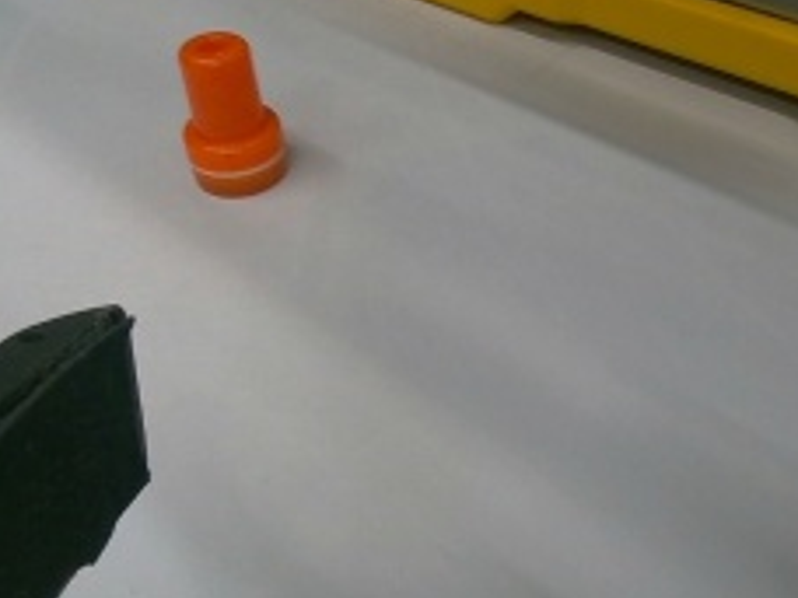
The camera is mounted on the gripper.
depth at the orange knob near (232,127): 7.6 inches.
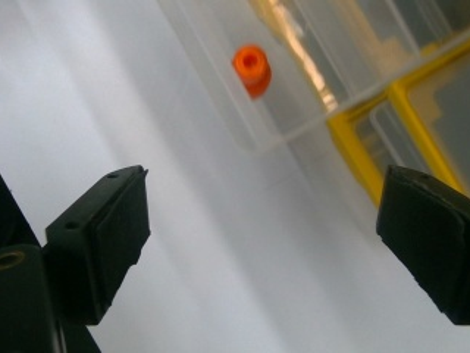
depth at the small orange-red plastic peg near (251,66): 10.9 inches.
